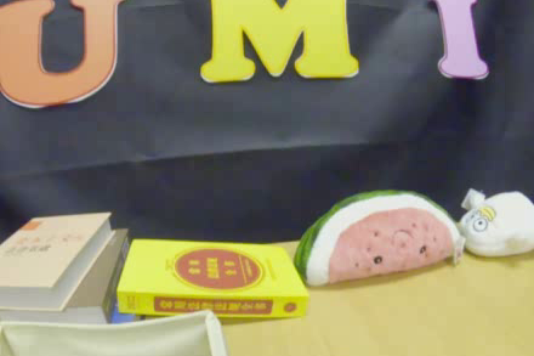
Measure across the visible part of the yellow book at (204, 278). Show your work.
Physical size: about 26.2 cm
Edges: (121, 276), (303, 282)
Size in the image = sqrt((303 - 121)^2 + (282 - 276)^2) = 182 px
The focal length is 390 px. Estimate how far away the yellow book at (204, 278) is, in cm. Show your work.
Distance = focal length * physical size / size in the image = 390 * 26.2 / 182 = 56.1 cm
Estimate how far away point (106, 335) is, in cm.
27.3
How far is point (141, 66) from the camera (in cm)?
75.2
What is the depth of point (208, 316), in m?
0.28
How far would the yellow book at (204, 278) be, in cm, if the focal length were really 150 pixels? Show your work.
Distance = focal length * physical size / size in the image = 150 * 26.2 / 182 = 21.6 cm
